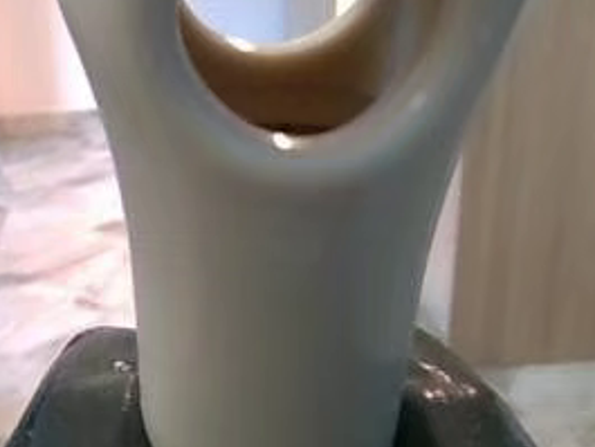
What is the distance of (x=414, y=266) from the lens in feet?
0.233

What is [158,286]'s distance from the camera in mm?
65

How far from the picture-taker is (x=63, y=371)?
84mm

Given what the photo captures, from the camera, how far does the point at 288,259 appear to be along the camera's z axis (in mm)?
61

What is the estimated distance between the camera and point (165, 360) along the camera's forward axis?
6.5 centimetres

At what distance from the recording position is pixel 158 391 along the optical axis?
0.219 feet
